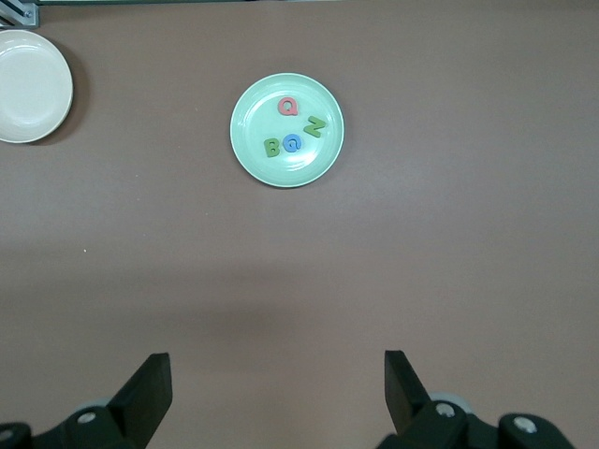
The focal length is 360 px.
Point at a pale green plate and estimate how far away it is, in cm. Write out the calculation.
Position in the image: (257, 111)
Edges: (229, 130), (343, 130)
Apparent span = 343 - 229 = 114 px
True span: about 19.9 cm
Depth = focal length * true span / apparent span = 360 * 19.9 / 114 = 62.8 cm
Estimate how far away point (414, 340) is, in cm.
66.0
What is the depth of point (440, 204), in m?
0.650
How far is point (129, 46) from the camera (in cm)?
65.4
